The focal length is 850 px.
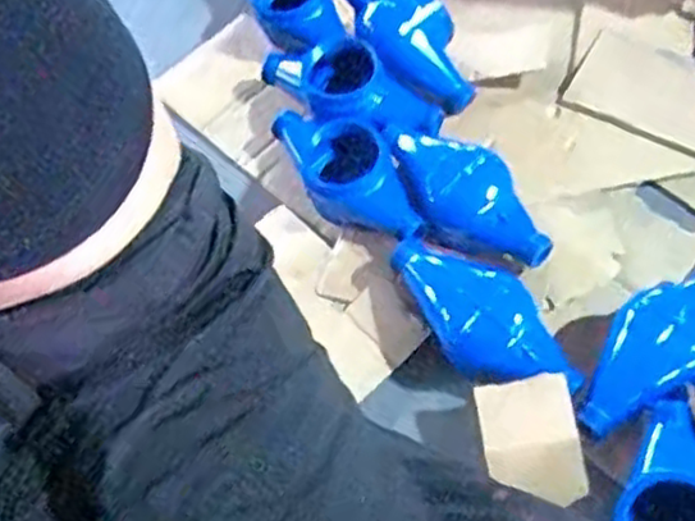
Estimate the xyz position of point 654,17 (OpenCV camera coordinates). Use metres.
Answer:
(0.335, -0.266, 0.907)

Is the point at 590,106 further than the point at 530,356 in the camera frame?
Yes

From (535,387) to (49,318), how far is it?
570 mm

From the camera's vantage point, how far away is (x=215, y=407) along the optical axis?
305 millimetres

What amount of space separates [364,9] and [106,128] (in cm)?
66.5

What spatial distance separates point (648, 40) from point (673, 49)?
1.13 inches

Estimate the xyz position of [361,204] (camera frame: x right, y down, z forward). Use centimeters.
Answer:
(1.4, -5.3, 79.6)

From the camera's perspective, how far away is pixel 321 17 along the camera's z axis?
3.013 feet

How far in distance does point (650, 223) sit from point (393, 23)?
32.8 centimetres

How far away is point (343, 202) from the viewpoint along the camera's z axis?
0.804 m

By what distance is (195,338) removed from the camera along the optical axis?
30.9 cm

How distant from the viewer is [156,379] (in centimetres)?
30.4

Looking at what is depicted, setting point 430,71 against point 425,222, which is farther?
point 430,71

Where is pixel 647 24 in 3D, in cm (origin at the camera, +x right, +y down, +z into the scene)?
(32.7, -25.7, 90.8)

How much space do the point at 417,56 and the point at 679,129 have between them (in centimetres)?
27.4

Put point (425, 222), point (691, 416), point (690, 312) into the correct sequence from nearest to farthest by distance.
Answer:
point (691, 416) < point (690, 312) < point (425, 222)

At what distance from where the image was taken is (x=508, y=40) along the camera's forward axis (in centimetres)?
92.5

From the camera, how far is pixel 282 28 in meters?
0.933

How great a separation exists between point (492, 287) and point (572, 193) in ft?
0.585

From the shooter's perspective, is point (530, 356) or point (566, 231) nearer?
point (530, 356)

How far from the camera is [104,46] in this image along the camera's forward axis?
0.876ft

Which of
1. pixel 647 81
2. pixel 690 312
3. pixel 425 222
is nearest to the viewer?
pixel 690 312

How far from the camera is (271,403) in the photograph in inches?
12.26
